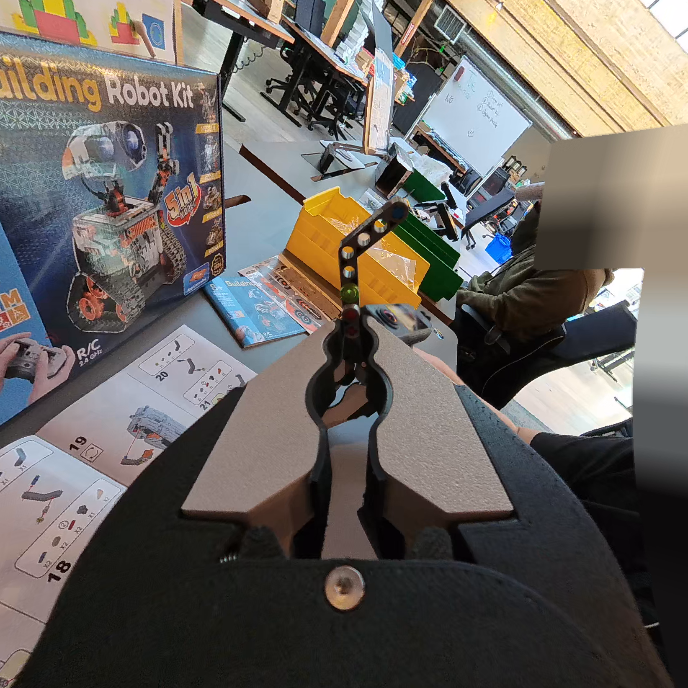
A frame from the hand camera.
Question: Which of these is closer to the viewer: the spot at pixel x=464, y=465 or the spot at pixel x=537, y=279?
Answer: The spot at pixel x=464, y=465

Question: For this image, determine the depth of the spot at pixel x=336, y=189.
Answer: ~76.4 centimeters

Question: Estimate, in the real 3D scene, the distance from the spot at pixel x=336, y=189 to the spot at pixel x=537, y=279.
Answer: ~68.9 centimeters

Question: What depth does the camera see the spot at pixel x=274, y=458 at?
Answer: ~7.5 centimeters

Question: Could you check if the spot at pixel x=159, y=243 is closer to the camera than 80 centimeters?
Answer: Yes

